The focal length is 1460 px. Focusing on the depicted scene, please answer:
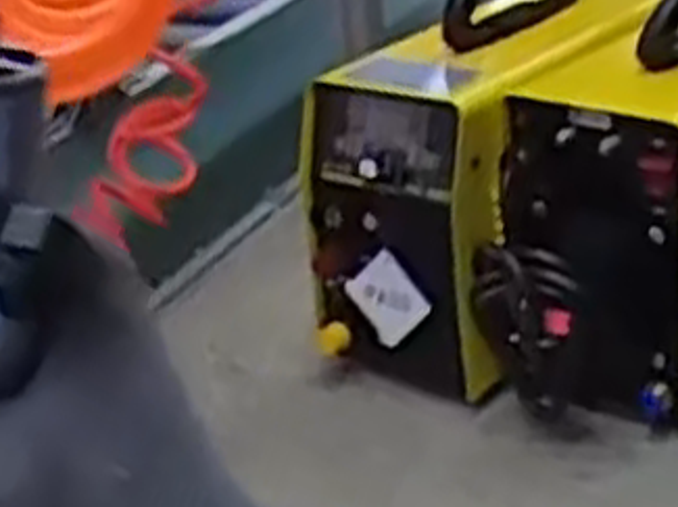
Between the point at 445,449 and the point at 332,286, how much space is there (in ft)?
0.46

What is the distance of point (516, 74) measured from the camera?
0.92 m

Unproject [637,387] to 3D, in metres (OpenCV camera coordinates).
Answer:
(0.185, 0.083, 0.921)

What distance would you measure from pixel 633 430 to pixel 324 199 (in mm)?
252

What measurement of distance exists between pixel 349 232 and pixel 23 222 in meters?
0.74

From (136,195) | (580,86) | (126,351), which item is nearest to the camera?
(126,351)

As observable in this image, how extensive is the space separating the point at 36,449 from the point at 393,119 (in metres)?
0.71

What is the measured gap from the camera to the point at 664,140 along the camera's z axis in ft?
2.73

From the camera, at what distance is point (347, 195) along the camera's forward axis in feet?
3.12

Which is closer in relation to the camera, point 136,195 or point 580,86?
point 580,86

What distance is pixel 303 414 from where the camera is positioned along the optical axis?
99.8cm

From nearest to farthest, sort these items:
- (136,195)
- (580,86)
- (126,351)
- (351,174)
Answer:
(126,351)
(580,86)
(351,174)
(136,195)

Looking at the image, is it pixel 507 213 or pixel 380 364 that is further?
pixel 380 364

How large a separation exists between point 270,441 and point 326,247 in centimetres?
13.7

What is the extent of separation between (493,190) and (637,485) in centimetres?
19.7

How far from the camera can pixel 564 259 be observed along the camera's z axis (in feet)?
2.88

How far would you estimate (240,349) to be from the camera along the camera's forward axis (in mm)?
1200

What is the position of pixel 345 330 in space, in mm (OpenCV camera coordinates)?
(4, 53, 1013)

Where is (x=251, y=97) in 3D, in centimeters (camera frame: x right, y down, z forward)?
(-10.5, -18.8, 175.3)

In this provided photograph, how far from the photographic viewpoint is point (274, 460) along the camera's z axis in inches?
35.75

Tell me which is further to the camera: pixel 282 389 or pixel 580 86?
pixel 282 389

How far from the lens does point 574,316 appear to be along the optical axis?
2.895 ft

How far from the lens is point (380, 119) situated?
0.94 meters
